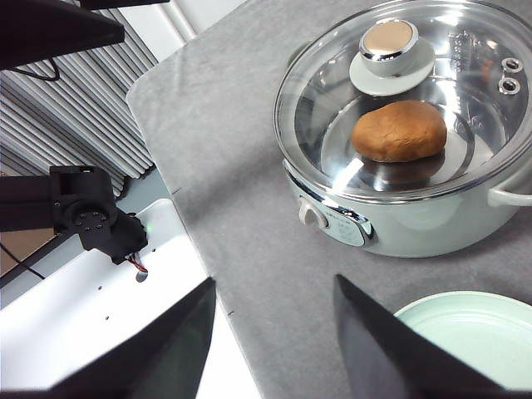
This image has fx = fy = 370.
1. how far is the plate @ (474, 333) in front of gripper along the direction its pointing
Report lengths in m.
0.170 m
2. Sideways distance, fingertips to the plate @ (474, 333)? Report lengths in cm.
right by 18.2 cm
